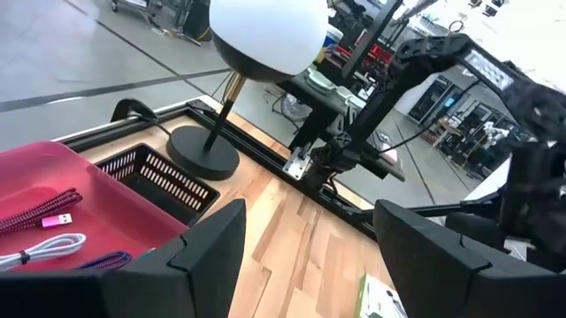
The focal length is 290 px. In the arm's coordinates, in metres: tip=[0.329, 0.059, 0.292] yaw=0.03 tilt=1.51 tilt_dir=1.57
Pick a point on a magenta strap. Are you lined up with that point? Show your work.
Magenta strap: at (40, 215)
Going straight down, the gripper lands: below the image
Gap right in the image ~ -0.212 m
Gap up in the image ~ 0.228 m
Image right, in the arm's axes = (cos(yaw), sin(yaw)) = (cos(0.03), sin(0.03)) = (1.000, 0.030)
Image up, in the arm's axes = (-sin(yaw), cos(yaw)) = (-0.030, 1.000)
Move = gap right * image right + gap up * image up = -0.212 * (1.000, 0.030) + 0.228 * (-0.030, 1.000) = (-0.219, 0.222) m
Target = tip + move = (0.329, 0.059) + (-0.219, 0.222) = (0.110, 0.281) m
Length of the move = sqrt((-0.219)**2 + 0.222**2) = 0.312 m
Lined up (within 0.02 m)? 0.312 >= 0.02, so no
